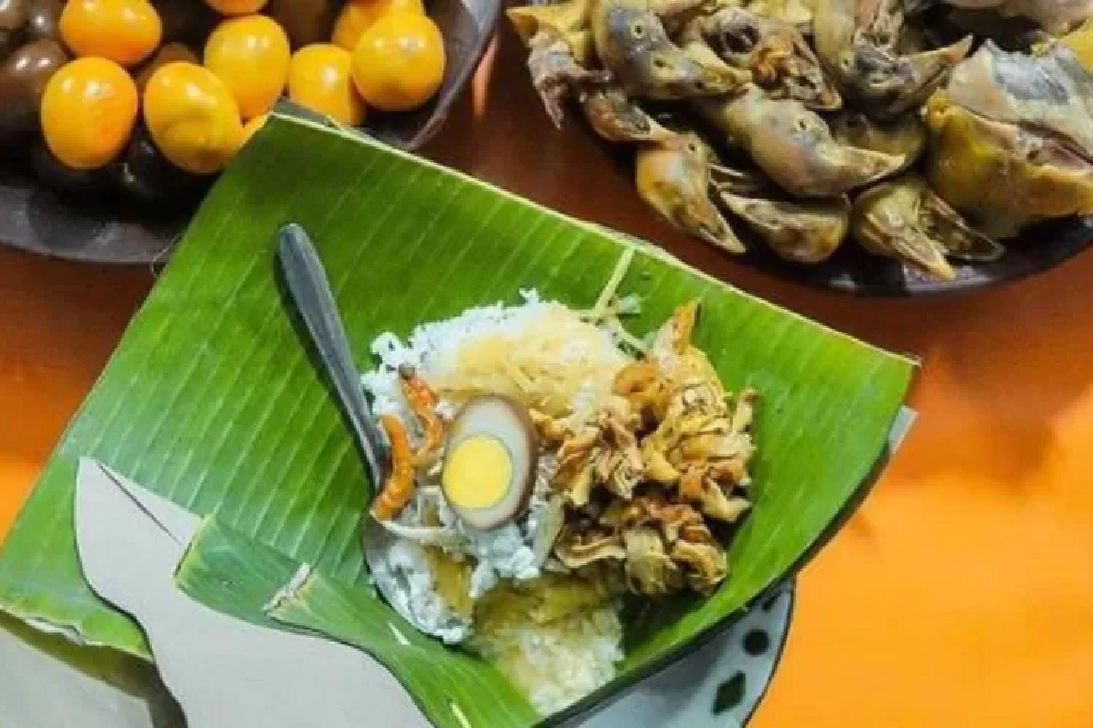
Distance between the halved boiled egg at pixel x=490, y=462 and the metal spoon at pixel x=330, y=341 please
Answer in cm. A rough figure will do.
10 centimeters
how far is the fried food pile at pixel x=653, y=471 from the rice portion at pixel x=502, y=554 in real life
Answer in cm. A rough figure will do.
7 centimeters
So how far away from us is the metal spoon at pixel x=330, y=341 in this picture (cm)? A rough figure will do.
116 centimeters
